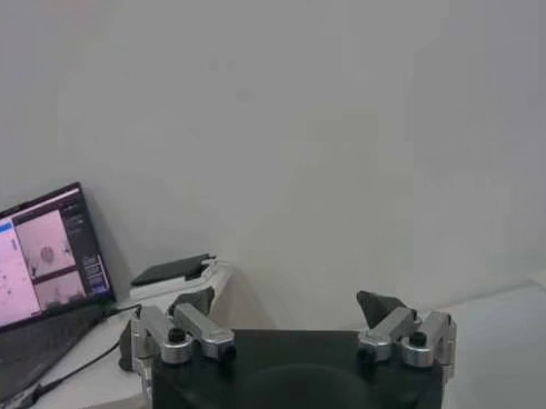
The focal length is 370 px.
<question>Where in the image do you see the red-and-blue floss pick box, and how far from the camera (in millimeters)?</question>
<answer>I'd need a view that shows the red-and-blue floss pick box, and this one doesn't.</answer>
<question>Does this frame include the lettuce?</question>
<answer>No</answer>
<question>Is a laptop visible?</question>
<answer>Yes</answer>
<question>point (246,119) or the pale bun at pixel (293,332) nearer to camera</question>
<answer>This image doesn't seem to have a pale bun in it.</answer>
